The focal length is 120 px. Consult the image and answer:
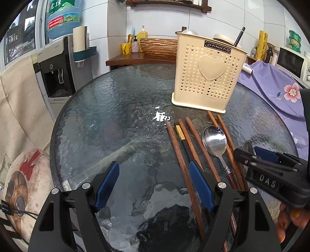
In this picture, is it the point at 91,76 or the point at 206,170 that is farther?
the point at 91,76

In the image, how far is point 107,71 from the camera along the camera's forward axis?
775mm

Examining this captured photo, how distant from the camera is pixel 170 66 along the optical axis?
53.0cm

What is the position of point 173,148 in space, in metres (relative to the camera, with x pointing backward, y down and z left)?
(-0.173, 0.027, -0.028)

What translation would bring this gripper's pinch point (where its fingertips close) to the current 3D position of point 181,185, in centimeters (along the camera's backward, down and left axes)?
(-0.1, 3.3, -3.3)

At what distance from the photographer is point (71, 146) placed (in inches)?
6.48

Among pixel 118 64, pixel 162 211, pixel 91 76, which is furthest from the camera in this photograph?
pixel 91 76

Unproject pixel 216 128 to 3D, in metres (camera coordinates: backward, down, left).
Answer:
(-0.174, -0.003, -0.099)

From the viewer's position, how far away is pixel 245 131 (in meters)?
0.208

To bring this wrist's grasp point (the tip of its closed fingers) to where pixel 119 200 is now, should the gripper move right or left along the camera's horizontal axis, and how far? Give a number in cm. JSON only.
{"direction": "left", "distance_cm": 4.0}

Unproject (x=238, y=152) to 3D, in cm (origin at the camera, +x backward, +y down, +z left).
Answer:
(-14.0, 3.2, -12.3)

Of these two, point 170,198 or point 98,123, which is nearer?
point 170,198

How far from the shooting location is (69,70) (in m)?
0.517

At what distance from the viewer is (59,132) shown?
0.183 m

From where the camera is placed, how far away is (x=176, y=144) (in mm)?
169

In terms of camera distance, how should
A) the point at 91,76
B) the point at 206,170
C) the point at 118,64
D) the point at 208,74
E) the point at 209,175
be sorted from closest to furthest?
the point at 209,175 < the point at 206,170 < the point at 208,74 < the point at 118,64 < the point at 91,76

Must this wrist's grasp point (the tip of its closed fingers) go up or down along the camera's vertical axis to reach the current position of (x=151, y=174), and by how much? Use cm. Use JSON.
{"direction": "down", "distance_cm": 2.1}

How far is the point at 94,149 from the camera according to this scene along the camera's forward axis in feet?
0.542

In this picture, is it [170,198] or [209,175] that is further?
[170,198]

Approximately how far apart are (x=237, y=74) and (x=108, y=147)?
0.894 ft

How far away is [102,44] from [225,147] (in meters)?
0.924

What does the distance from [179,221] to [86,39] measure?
0.848 m

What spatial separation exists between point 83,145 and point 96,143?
23 millimetres

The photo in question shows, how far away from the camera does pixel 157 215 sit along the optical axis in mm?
105

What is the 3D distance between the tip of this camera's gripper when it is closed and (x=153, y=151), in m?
0.038

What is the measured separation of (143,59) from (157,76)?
1.250 feet

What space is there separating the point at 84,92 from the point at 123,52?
0.786 meters
